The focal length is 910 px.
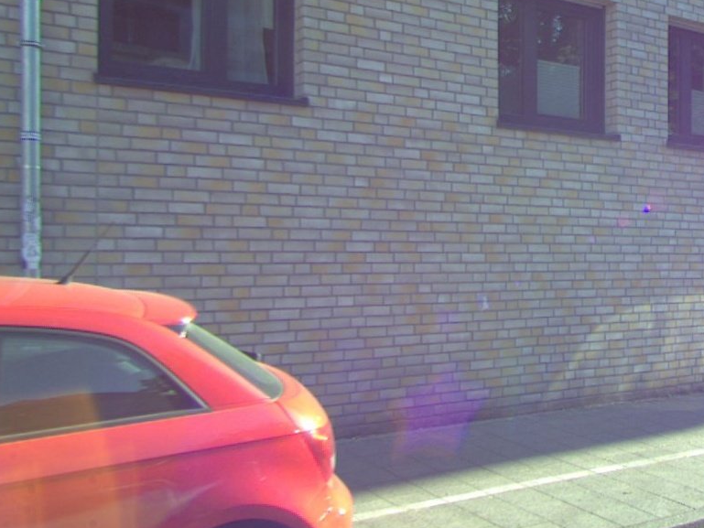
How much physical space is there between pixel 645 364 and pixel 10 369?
6645 mm

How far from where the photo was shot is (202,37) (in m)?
6.85

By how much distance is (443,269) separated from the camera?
295 inches

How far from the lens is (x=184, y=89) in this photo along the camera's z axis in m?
6.54

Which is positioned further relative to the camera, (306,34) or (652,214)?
(652,214)

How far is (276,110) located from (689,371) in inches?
191

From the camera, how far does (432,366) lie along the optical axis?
7441 millimetres

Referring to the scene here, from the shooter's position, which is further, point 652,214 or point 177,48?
point 652,214

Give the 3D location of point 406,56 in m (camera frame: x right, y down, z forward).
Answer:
(0.44, -1.59, 7.28)

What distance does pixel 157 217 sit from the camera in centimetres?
651

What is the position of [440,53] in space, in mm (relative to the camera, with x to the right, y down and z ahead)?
(725, -1657, 7434)

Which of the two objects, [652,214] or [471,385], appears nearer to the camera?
[471,385]

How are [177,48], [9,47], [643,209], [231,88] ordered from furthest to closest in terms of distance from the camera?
1. [643,209]
2. [177,48]
3. [231,88]
4. [9,47]

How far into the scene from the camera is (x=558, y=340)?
8.04 meters

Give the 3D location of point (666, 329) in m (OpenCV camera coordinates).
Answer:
(3.09, 0.64, 8.61)

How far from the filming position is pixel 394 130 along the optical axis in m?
7.26

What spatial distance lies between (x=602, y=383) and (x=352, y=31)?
3.82 metres

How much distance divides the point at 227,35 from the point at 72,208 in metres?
1.64

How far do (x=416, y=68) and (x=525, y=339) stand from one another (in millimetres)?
2450

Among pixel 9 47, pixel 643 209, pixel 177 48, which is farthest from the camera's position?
pixel 643 209

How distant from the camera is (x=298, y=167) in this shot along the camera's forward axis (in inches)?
272

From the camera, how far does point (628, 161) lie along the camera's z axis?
331 inches

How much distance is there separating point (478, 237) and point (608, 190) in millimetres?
1574
